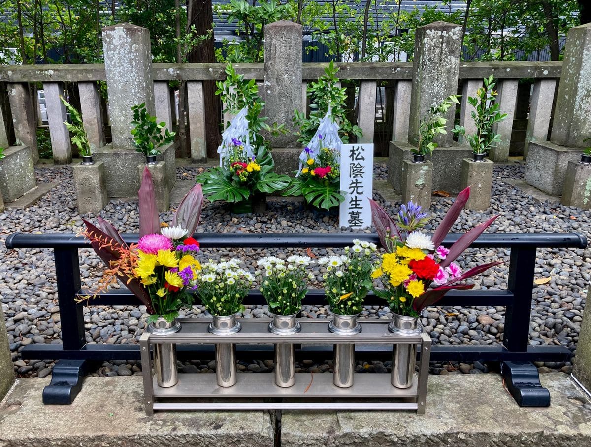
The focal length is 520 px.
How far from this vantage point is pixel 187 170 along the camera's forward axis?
582 centimetres

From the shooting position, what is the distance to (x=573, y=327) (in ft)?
9.02

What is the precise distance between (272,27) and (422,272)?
340 centimetres

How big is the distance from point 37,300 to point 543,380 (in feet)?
9.09

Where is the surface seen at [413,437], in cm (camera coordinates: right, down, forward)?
(43, 77, 186)

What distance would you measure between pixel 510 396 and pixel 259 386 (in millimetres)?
1002

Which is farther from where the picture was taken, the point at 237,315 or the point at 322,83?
the point at 322,83

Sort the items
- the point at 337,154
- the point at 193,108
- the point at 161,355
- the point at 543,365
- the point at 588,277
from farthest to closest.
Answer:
the point at 193,108
the point at 337,154
the point at 588,277
the point at 543,365
the point at 161,355

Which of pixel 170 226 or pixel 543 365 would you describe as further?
pixel 543 365

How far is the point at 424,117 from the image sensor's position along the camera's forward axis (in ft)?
15.8

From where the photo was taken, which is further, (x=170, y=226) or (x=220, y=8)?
(x=220, y=8)

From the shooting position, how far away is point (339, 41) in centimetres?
801

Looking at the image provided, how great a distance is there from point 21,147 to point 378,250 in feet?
12.4

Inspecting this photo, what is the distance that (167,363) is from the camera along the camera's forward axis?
1.95m

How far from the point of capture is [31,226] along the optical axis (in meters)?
4.36

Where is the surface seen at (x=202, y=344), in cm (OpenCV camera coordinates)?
(-39, 50, 214)

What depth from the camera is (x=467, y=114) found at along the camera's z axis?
580cm

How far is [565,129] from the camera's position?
4930 mm

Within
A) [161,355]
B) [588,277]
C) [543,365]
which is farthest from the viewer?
[588,277]

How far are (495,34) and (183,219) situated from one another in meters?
8.60

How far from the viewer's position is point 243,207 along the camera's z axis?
4.49 metres

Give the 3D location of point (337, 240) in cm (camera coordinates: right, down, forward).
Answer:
(16, 7, 203)

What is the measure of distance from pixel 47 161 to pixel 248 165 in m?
3.39
